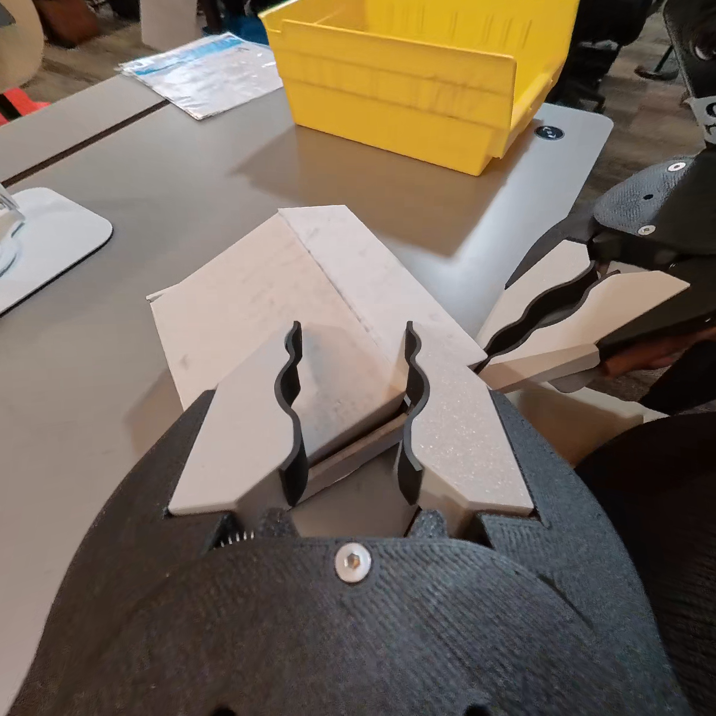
**What's the z-distance of pixel (x=278, y=141) from the camera?**
roughly 394 mm

**how far pixel (x=20, y=398) from the yellow bin located at (x=407, y=77)**
roughly 433 mm

**Which of these two is further from the camera: the yellow bin located at (x=407, y=77), the white mailer box located at (x=251, y=290)?**
the yellow bin

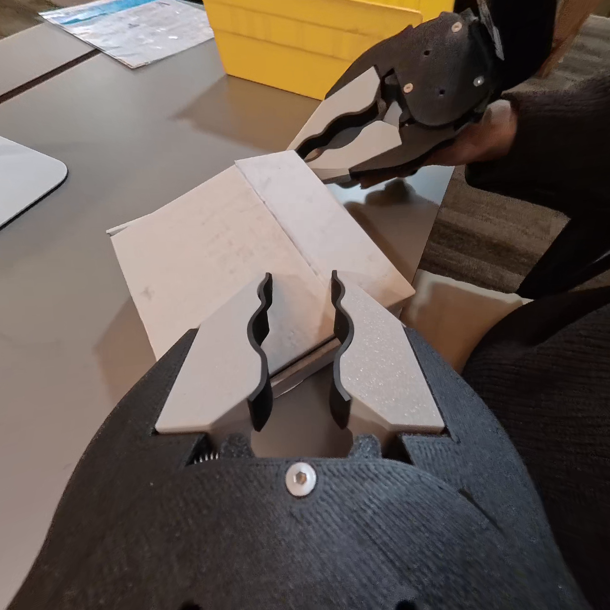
**What's the z-distance of the grey table located at (x=99, y=138) from the camera?**
roughly 317 mm

**how far the grey table located at (x=99, y=138) from pixel (x=432, y=270)**
roughly 1139 mm

**Which of these two is further from the camera: the yellow bin located at (x=313, y=43), the plastic sleeve located at (x=132, y=30)?**
the plastic sleeve

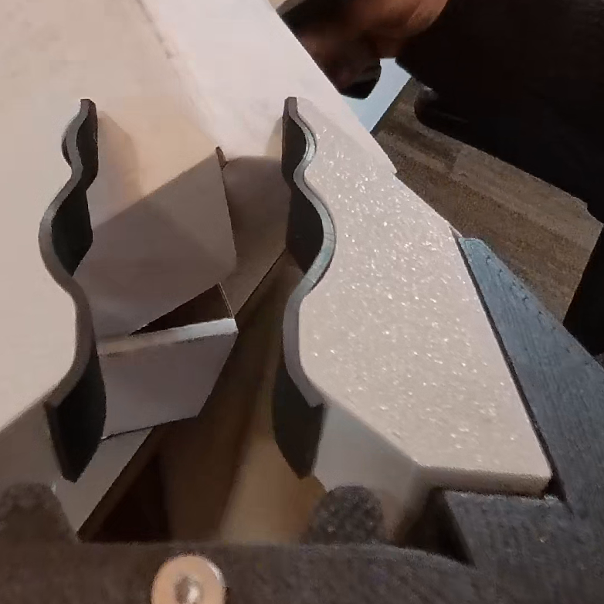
**What's the z-distance of pixel (x=15, y=176) from the camera?**
roughly 98 mm

**how far the white mailer box located at (x=19, y=72) from pixel (x=75, y=175)**
roughly 82 mm

**Which of these two is further from the camera: the white mailer box located at (x=19, y=72), pixel (x=374, y=15)?**
pixel (x=374, y=15)

